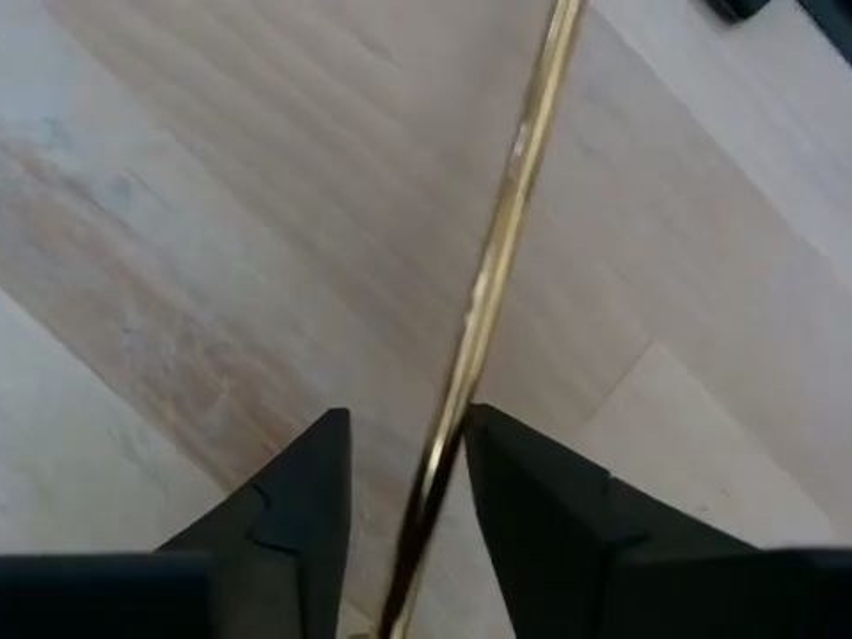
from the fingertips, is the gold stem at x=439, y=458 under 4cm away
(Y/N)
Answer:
Y
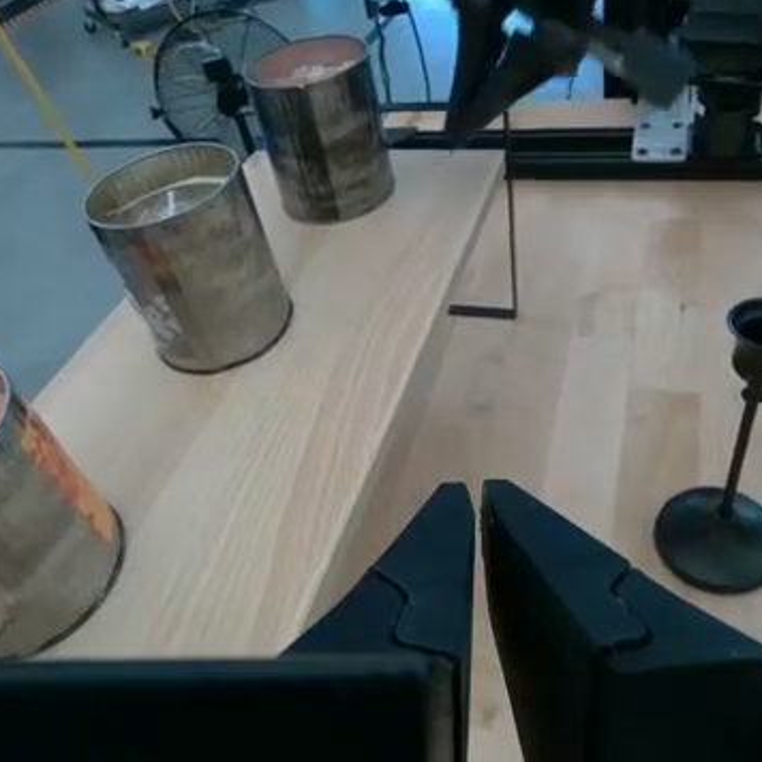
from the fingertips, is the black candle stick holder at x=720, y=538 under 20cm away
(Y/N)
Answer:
N
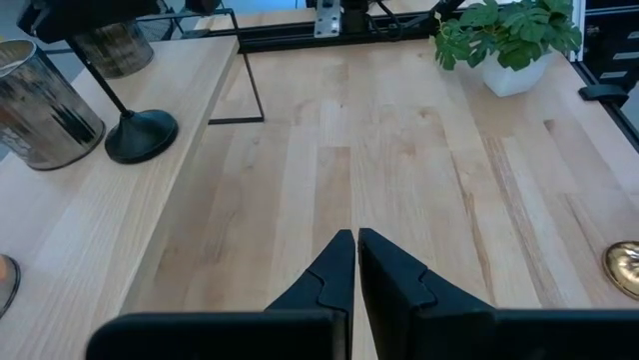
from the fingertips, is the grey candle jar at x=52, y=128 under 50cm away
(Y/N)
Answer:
Y
